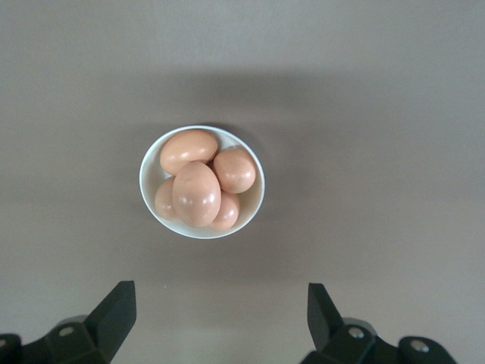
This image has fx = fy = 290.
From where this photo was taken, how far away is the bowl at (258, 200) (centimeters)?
Depth: 29.2 centimeters.
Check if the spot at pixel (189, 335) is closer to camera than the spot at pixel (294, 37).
No
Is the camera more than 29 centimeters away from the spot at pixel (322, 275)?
Yes
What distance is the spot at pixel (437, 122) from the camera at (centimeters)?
The camera is 30.4 centimeters from the spot at pixel (437, 122).
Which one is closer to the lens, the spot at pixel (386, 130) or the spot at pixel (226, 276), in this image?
The nearer one is the spot at pixel (386, 130).
